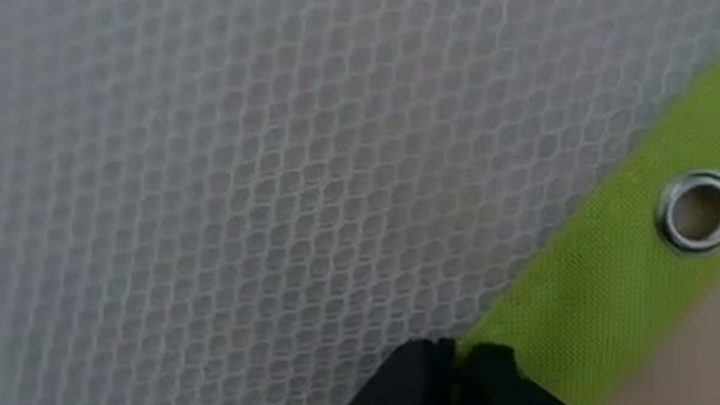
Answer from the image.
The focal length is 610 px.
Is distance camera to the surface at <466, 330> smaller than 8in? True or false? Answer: true
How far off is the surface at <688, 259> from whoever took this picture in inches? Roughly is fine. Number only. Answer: 4
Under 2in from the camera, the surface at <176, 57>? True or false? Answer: false
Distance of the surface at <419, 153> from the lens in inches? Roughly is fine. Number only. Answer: 4
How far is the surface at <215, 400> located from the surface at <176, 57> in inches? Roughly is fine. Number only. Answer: 2
